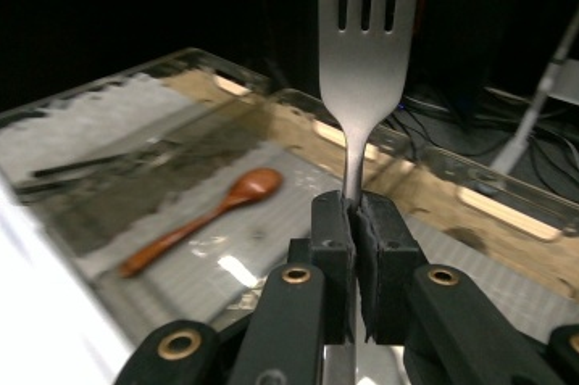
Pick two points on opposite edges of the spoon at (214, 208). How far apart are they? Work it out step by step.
True size: about 16.9 cm
Endpoints: (121, 264), (277, 172)
Apparent size = sqrt((277 - 121)^2 + (264 - 172)^2) = 181 px
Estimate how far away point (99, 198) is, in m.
0.30
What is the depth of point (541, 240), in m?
0.28
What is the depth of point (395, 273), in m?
0.07
